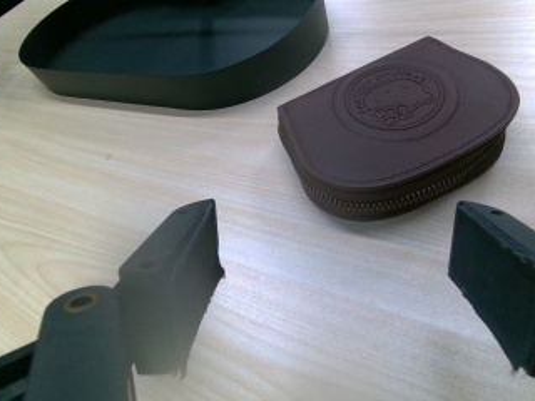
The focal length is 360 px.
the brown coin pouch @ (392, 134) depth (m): 0.16
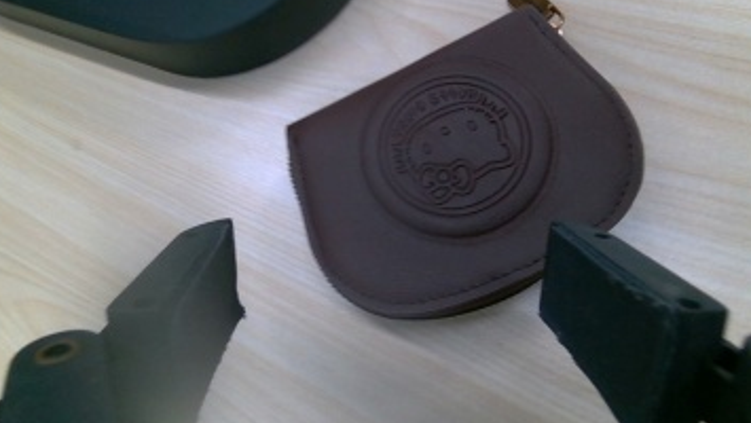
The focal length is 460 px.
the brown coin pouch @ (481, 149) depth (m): 0.14
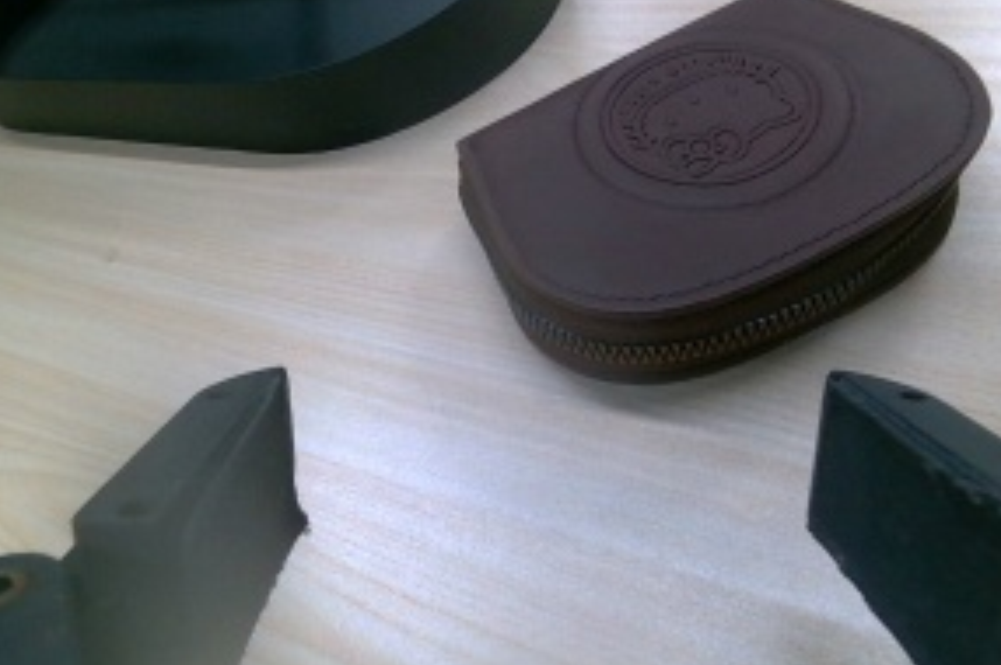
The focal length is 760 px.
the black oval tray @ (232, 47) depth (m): 0.30
